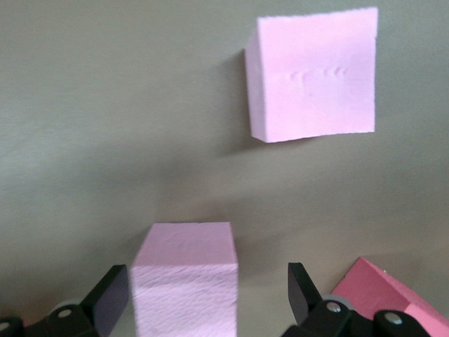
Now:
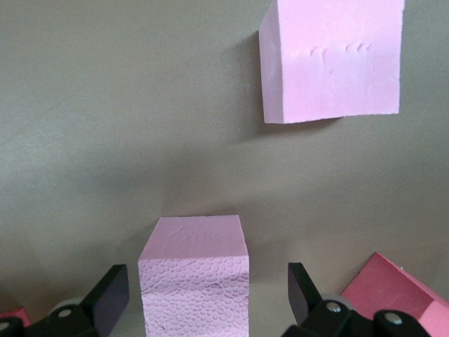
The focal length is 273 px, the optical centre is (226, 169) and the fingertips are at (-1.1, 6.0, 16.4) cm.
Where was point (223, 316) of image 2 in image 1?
[211, 320]
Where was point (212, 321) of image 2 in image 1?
[201, 326]
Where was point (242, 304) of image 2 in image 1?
[229, 309]
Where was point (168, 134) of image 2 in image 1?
[159, 148]
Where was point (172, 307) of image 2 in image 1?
[163, 312]
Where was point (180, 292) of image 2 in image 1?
[171, 297]
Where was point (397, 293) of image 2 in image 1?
[379, 296]
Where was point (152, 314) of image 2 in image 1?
[145, 317]
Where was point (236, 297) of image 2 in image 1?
[224, 303]
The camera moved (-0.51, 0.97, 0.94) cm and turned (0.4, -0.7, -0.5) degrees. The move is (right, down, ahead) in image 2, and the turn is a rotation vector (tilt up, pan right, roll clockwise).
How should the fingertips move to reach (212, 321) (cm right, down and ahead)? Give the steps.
Same point in image 1: (201, 326)
Lens distortion: small
Without the rotation = (201, 326) rotated by (-0.4, 0.7, 0.5) degrees = (203, 328)
Shift in x = 203 - 212 = -9 px, too small to triangulate
Depth by eye ~ 15.1 cm
Right of the camera = (x - centre x) * depth / focal length = (212 - 226) * 15.1 / 273 = -0.8 cm
Down from the camera = (y - centre y) * depth / focal length = (321 - 169) * 15.1 / 273 = 8.4 cm
Offset = (right, down, depth) - fingertips = (-0.8, 8.4, 15.1) - (-1.1, 6.0, 16.4) = (0.3, 2.4, -1.3) cm
Between the fingers? no
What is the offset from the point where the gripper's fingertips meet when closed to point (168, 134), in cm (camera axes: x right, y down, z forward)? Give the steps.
Same point in image 1: (159, 148)
Lens distortion: small
Without the rotation = (159, 148) rotated by (-0.4, 0.7, 0.5) degrees = (163, 149)
Shift in y = 149 - 134 = 15 px
Pixels from centre = 149 - 169 = -20 px
Depth = (focal length * move down - pixels from centre * move ahead) / shift = (273 * 0.97 - (-20) * 0.94) / 15 = (264.81 - (-18.8)) / 15 = 283.61 / 15 = 18.9 cm
Right of the camera = (x - centre x) * depth / focal length = (168 - 226) * 18.9 / 273 = -4.0 cm
Down from the camera = (y - centre y) * depth / focal length = (134 - 169) * 18.9 / 273 = -2.4 cm
Offset = (right, down, depth) - fingertips = (-4.0, -2.4, 18.9) - (-1.1, 6.0, 16.4) = (-2.9, -8.4, 2.5) cm
Between the fingers? no
